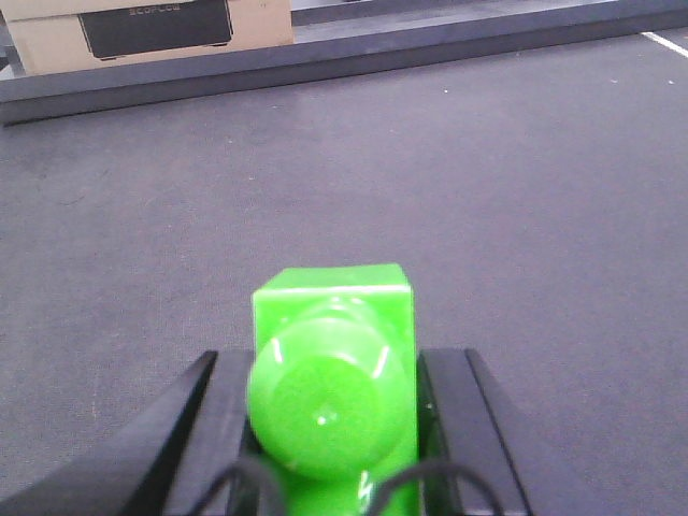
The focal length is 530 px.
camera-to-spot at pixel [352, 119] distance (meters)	0.916
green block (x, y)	[337, 312]
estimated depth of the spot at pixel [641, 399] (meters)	0.481
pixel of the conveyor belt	Not in view
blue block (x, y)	No blue block in this image
